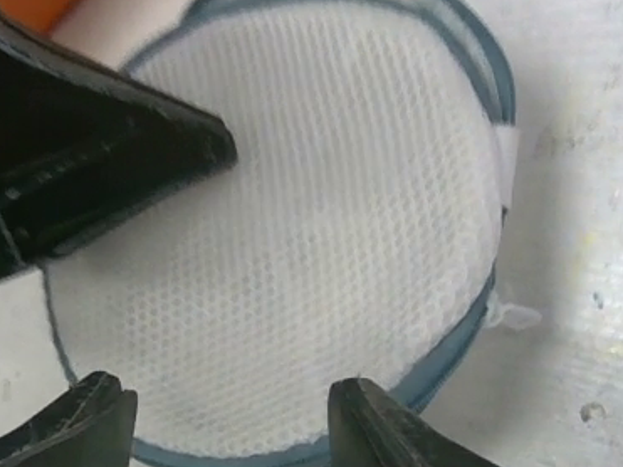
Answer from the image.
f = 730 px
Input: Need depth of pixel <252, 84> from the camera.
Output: About 0.25 metres
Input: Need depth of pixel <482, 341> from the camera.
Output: About 0.23 metres
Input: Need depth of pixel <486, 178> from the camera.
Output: About 0.20 metres
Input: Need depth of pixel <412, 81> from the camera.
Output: About 0.22 metres
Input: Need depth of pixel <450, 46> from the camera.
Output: About 0.22 metres
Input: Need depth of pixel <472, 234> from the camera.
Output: About 0.19 metres
